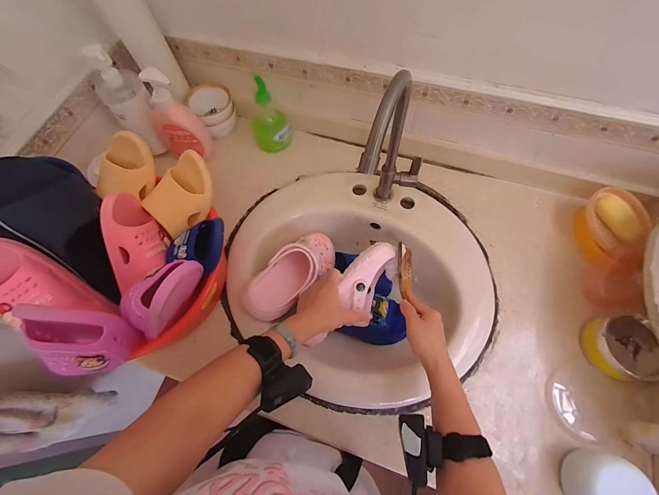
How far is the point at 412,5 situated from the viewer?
53.1cm

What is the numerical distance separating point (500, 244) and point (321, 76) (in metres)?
0.482

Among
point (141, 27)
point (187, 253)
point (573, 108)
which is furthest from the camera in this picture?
point (141, 27)

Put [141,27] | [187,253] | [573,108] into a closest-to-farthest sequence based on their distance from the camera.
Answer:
1. [187,253]
2. [573,108]
3. [141,27]

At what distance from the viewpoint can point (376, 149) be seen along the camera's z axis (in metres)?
0.346

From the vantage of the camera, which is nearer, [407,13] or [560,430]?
[560,430]

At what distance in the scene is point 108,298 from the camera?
505mm

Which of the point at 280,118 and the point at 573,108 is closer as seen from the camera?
the point at 573,108

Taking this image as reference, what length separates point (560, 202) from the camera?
62.9 centimetres

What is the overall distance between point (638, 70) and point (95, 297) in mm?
891

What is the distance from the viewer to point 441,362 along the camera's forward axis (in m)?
0.417

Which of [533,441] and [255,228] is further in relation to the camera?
[255,228]

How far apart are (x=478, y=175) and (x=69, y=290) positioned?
2.537 ft

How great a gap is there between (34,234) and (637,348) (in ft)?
2.931

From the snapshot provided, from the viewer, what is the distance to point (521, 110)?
0.542 meters

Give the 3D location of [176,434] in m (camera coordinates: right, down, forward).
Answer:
(-0.147, 0.179, 0.299)

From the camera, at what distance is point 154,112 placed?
644 mm

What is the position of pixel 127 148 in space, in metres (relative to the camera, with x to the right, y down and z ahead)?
(-0.324, -0.158, 0.499)

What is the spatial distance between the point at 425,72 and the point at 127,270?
0.600 m

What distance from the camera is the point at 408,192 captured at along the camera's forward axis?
0.648 metres

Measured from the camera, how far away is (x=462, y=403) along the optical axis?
38.0 centimetres

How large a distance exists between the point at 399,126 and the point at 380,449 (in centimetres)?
49.4

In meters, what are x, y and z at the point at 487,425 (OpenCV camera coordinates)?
(0.246, 0.276, 0.483)
